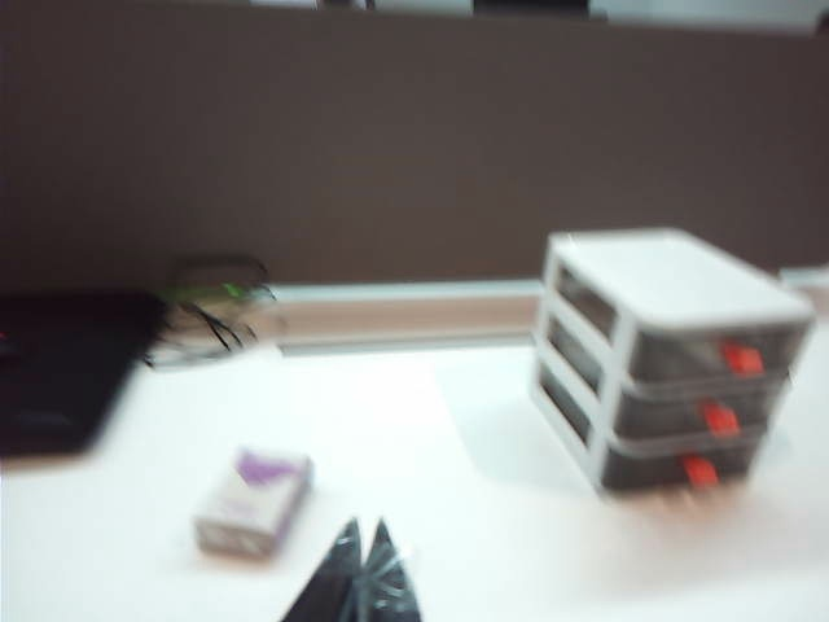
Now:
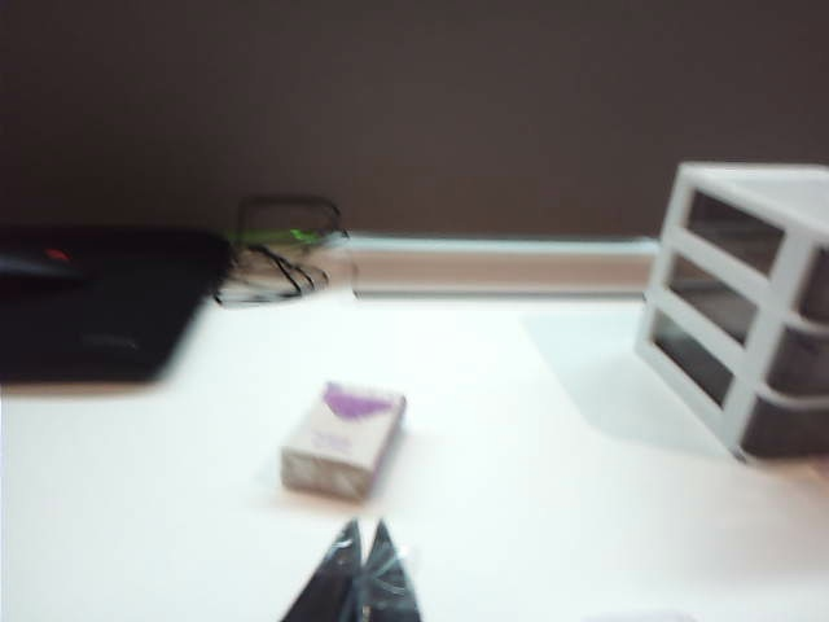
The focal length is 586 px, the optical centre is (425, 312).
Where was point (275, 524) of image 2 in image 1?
[188, 586]
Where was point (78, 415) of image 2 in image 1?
[14, 490]
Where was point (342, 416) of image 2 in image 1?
[250, 483]
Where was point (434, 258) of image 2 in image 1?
[359, 306]
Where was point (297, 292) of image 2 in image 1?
[225, 350]
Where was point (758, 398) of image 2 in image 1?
[608, 445]
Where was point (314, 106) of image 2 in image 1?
[236, 175]
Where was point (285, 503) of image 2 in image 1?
[199, 565]
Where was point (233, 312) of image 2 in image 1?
[163, 375]
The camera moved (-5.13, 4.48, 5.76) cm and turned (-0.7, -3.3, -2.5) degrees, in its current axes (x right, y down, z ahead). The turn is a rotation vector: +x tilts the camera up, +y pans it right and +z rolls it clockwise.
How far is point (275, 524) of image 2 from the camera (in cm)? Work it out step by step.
In image 1: (188, 586)
Lens distortion: small
Without the rotation = (188, 586) rotated by (0.7, 3.3, 2.5) degrees = (216, 562)
Parallax in x = 216 - 275 = -59 px
Pixels from centre = 216 - 425 = -209 px
Depth = (focal length * move right - pixels from centre * move ahead) / parallax = (586 * (-5.13) - (-209) * 5.76) / (-59) = (-3006.18 - (-1203.84)) / (-59) = -1802.34 / (-59) = 30.5 cm
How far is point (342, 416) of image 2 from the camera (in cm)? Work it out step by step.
In image 1: (250, 483)
Lens distortion: small
Without the rotation = (250, 483) rotated by (0.7, 3.3, 2.5) degrees = (280, 466)
Parallax in x = 280 - 342 = -62 px
Pixels from centre = 280 - 425 = -145 px
Depth = (focal length * move right - pixels from centre * move ahead) / parallax = (586 * (-5.13) - (-145) * 5.76) / (-62) = (-3006.18 - (-835.2)) / (-62) = -2170.98 / (-62) = 35.0 cm
